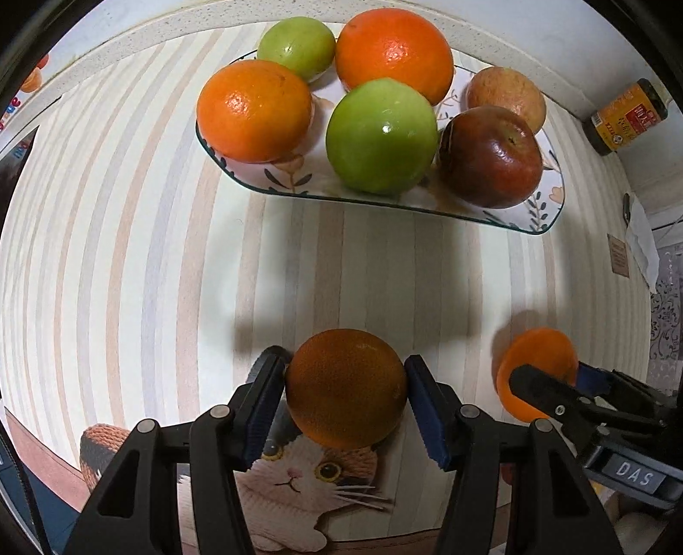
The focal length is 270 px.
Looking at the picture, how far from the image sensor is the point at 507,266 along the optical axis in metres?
0.165

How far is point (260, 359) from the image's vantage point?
136mm

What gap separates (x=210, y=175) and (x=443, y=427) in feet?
0.595

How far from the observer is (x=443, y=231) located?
0.162 metres

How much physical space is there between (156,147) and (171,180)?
0.138ft

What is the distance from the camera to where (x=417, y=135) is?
0.104 meters

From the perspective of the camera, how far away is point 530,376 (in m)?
0.107

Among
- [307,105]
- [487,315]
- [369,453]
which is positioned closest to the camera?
[307,105]

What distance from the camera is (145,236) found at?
13.9 cm

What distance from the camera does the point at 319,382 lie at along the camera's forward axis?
0.091m

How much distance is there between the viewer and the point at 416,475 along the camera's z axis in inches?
5.32

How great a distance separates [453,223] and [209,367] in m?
0.177

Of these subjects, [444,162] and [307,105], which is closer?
[307,105]

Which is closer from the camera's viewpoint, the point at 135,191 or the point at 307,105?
the point at 307,105

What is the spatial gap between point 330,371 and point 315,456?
0.273 feet

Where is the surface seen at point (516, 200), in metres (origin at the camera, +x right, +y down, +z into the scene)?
(0.104, -0.047, 0.129)

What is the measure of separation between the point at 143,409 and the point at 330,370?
0.140 metres

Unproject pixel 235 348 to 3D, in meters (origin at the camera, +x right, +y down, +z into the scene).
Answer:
(-0.059, 0.039, 0.137)

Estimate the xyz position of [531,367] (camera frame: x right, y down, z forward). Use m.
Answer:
(0.101, 0.046, 0.109)

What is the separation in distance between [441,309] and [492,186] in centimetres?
8.0

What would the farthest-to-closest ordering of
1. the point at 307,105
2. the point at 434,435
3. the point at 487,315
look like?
the point at 487,315
the point at 307,105
the point at 434,435

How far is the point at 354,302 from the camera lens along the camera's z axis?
0.148m

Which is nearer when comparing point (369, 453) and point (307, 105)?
point (307, 105)
